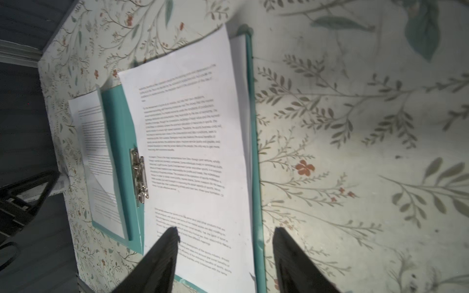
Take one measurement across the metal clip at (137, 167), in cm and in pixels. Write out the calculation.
Physical size ~ 9.5 cm
Endpoints: (135, 148), (142, 203)
Apparent size = sqrt((142 - 135)**2 + (203 - 148)**2) = 55 px
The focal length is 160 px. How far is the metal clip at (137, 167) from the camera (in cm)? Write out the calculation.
Distance = focal length * physical size / apparent size = 160 * 9.5 / 55 = 27.6 cm
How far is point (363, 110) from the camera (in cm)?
12.3
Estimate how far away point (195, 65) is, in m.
0.194
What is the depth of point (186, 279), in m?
0.259
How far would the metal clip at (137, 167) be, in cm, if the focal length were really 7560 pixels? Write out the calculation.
Distance = focal length * physical size / apparent size = 7560 * 9.5 / 55 = 1305.8 cm
